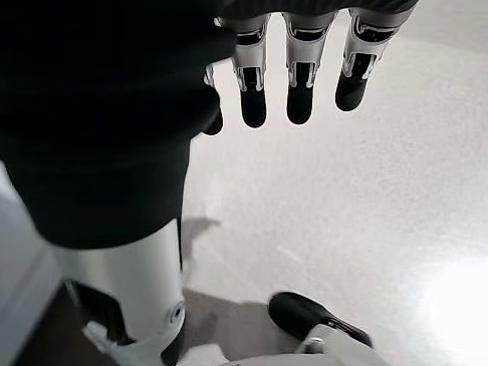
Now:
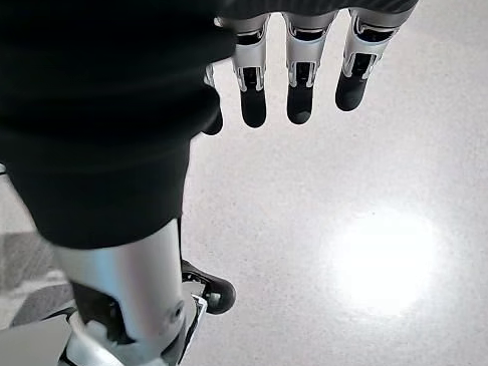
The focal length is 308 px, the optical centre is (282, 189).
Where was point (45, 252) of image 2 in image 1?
[195, 280]
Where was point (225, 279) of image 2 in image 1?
[358, 327]
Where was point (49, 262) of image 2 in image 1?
[198, 289]
